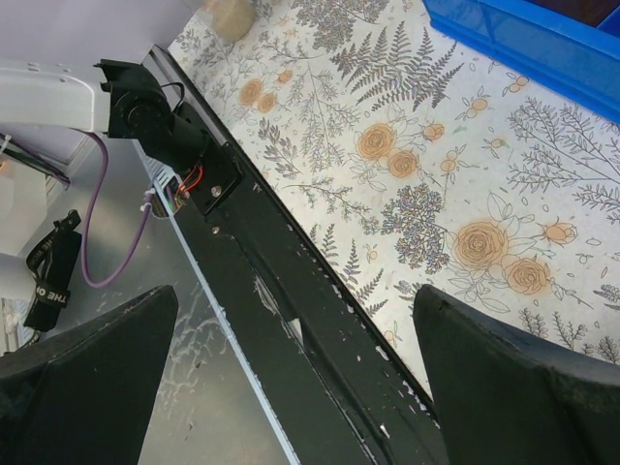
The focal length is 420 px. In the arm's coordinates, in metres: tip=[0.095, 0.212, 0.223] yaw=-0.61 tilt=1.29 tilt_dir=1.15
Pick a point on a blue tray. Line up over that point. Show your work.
Blue tray: at (604, 63)
Where the gripper would land: (458, 343)
Error right in the image: about 0.125 m
Error up in the image: about 0.148 m
Image right, in the arm's axes = (cos(yaw), sin(yaw)) = (cos(-0.61), sin(-0.61)) = (0.820, -0.573)
Image up, in the arm's axes = (-sin(yaw), cos(yaw)) = (0.573, 0.820)
Move = error right * image right + error up * image up = 0.125 * (0.820, -0.573) + 0.148 * (0.573, 0.820) = (0.187, 0.050) m
Goal = tip + move = (0.095, 0.212) + (0.187, 0.050) = (0.282, 0.262) m
Distance to move = sqrt(0.187^2 + 0.050^2) = 0.194 m
Lined up before the move (within 0.02 m)? 0.194 >= 0.02, so no
